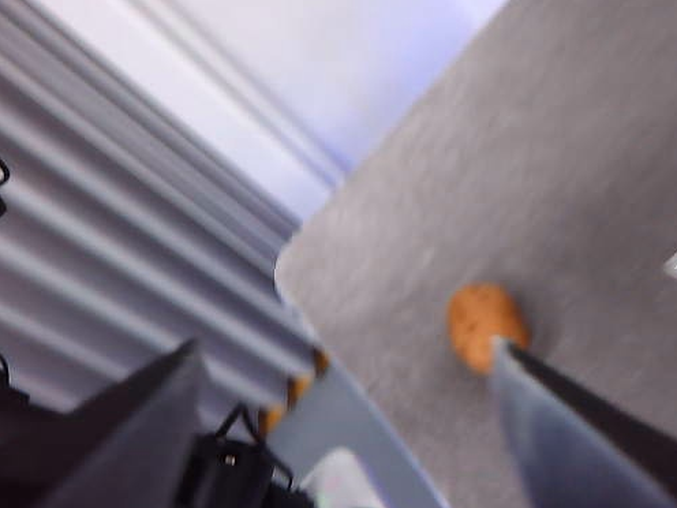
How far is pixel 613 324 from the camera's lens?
1.596 feet

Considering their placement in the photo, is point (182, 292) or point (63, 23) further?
point (182, 292)

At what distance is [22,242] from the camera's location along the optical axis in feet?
4.496

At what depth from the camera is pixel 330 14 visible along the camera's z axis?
140.5 centimetres

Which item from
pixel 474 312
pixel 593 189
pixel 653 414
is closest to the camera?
pixel 653 414

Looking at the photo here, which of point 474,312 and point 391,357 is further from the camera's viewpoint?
point 391,357

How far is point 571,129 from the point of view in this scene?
2.097 feet

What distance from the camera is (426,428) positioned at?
55.2 cm

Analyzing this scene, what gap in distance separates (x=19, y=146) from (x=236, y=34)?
0.518m

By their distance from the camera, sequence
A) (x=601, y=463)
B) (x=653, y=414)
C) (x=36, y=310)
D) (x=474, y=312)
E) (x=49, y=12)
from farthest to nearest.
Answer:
(x=36, y=310) > (x=49, y=12) > (x=474, y=312) > (x=653, y=414) > (x=601, y=463)

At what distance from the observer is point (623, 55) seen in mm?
646

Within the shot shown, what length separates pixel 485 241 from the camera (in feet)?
2.076

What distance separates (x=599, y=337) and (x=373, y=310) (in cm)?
26.2

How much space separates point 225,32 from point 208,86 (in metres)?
0.129

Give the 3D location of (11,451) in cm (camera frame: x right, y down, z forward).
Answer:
(-4.4, 2.6, 8.5)

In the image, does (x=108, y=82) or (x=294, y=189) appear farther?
(x=294, y=189)

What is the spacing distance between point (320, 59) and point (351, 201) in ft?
2.364

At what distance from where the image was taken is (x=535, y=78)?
72.6cm

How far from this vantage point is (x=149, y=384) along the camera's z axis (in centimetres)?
10.5

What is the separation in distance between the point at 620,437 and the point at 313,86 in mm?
1458

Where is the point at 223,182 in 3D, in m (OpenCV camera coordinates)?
(-0.284, -0.177, 1.520)

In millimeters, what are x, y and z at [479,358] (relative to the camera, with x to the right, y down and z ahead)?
(116, 86, 507)

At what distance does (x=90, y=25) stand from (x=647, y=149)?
115.6 centimetres
